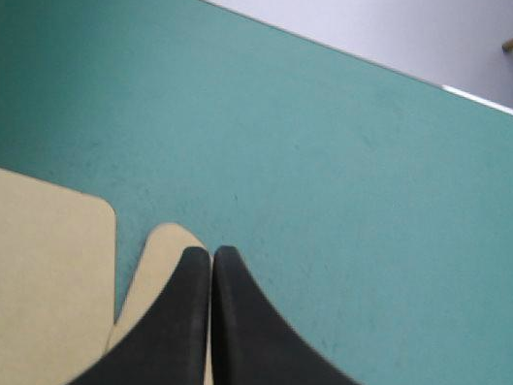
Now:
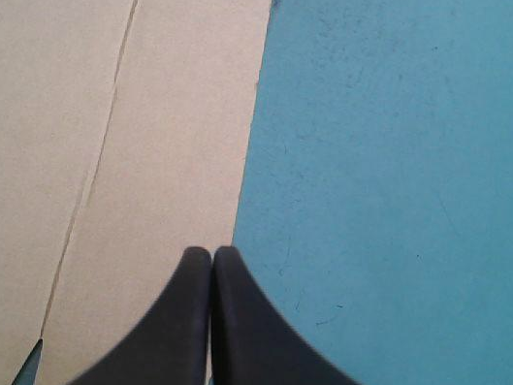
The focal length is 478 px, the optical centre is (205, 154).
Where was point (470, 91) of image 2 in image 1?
out of view
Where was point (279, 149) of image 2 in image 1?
out of view
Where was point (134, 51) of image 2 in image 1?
out of view
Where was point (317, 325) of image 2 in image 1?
out of view
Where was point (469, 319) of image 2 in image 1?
out of view
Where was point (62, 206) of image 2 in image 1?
out of view
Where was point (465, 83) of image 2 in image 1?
out of view
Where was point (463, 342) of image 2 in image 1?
out of view
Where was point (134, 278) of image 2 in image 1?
out of view
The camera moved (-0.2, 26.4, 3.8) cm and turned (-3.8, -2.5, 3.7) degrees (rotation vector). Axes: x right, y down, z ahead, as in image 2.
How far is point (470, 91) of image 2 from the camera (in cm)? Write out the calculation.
In image 1: out of view, so can't triangulate
Depth ≈ 37.6 cm
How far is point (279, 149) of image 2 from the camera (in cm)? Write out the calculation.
In image 1: out of view, so can't triangulate
Depth ≈ 33.8 cm
